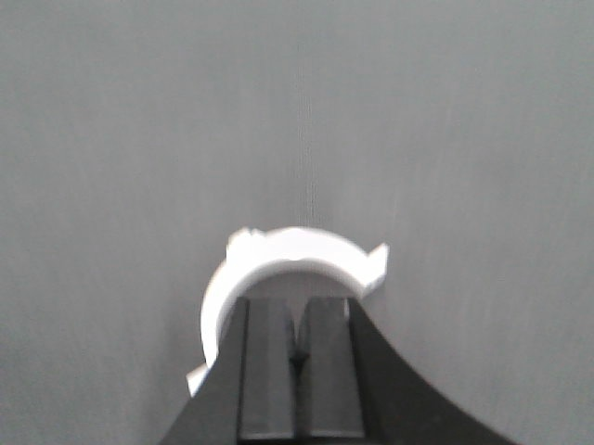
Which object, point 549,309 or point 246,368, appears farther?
point 549,309

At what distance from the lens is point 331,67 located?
0.453 metres

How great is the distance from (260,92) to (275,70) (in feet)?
0.108

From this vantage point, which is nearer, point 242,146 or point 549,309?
point 549,309

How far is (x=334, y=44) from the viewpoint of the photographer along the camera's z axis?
0.472m

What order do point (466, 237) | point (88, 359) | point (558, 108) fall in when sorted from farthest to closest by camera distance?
point (558, 108) > point (466, 237) > point (88, 359)

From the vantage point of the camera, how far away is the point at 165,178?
38.2 centimetres

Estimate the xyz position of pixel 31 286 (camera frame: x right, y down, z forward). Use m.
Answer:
(-0.190, 0.057, 0.332)

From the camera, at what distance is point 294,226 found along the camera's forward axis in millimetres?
355

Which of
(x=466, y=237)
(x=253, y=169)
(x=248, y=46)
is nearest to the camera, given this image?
(x=466, y=237)

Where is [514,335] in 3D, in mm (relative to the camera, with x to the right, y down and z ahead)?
(145, 85, 307)

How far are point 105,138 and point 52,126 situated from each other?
0.052 m

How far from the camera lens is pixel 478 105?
42.3 cm

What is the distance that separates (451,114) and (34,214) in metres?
0.362

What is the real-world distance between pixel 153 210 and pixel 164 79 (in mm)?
152

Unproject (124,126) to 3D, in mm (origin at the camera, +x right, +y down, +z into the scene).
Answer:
(-153, -73, 414)

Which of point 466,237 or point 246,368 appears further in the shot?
point 466,237

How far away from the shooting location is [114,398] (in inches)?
11.43

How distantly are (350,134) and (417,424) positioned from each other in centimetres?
35.2

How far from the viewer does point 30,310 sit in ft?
1.059

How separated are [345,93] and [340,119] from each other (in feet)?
0.110

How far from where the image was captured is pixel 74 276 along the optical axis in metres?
0.336

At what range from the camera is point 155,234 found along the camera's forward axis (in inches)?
13.94
